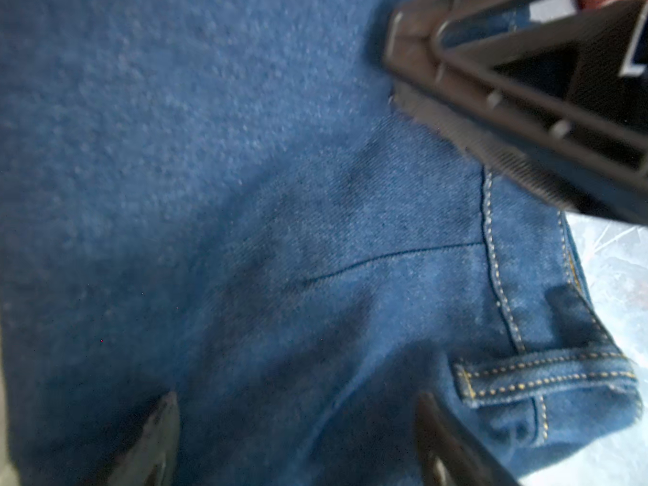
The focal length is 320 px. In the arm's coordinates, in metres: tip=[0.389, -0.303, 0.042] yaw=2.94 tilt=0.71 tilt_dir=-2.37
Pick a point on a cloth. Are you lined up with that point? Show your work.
Cloth: at (251, 249)
Spot straight below the gripper: (278, 398)
Offset right in the image ≈ -0.009 m
Offset up in the image ≈ 0.046 m
Image right, in the arm's axes = (cos(yaw), sin(yaw)) = (cos(2.94), sin(2.94)) = (-0.980, 0.200)
Image up, in the arm's axes = (-sin(yaw), cos(yaw)) = (-0.200, -0.980)
Move = offset right × image right + offset up × image up = -0.009 × (-0.980, 0.200) + 0.046 × (-0.200, -0.980) = (0.000, -0.047) m
Target = tip + move = (0.389, -0.303) + (0.000, -0.047) = (0.389, -0.350) m
Distance to move = √(0.000² + (-0.047)²) = 0.047 m
Lined up (within 0.02 m)? 0.047 ≥ 0.02, so no
